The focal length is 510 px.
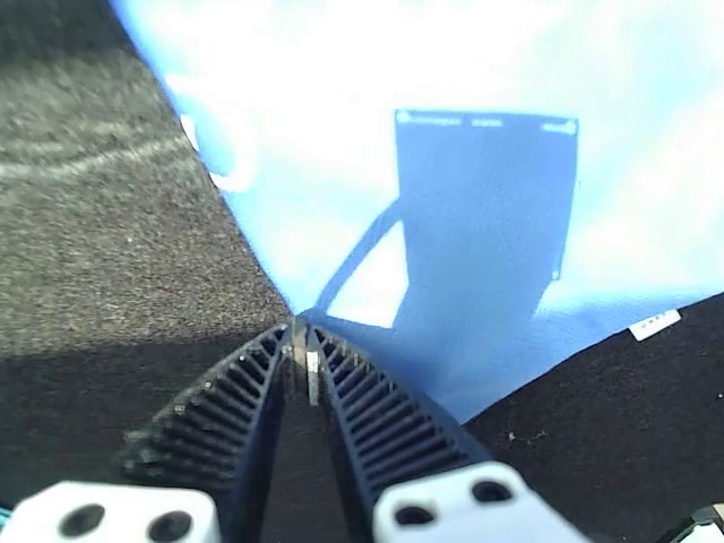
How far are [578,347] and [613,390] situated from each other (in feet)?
0.09

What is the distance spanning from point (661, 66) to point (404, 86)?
0.201ft

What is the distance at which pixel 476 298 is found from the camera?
5.77 inches

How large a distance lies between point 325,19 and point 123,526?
0.10 metres

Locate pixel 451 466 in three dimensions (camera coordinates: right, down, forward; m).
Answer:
(0.017, 0.033, 0.084)

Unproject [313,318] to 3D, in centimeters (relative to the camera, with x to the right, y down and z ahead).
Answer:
(-1.0, 1.6, 14.8)

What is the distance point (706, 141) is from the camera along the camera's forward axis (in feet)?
0.42

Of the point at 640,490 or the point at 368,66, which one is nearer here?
the point at 368,66

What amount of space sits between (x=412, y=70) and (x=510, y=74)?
23 mm

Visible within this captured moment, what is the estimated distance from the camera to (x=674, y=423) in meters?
0.18

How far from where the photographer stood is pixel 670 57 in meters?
0.12

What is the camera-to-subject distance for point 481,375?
163 mm

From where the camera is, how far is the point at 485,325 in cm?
15.3

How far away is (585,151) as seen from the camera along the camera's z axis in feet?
0.42

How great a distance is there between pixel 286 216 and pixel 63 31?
0.06 metres

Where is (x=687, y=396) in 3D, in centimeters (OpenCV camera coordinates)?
(11.5, 4.5, 17.5)

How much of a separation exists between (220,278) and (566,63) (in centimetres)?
10.4

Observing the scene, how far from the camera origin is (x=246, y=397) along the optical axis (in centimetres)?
10.2

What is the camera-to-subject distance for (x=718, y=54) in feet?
0.40

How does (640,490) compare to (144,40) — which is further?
(640,490)
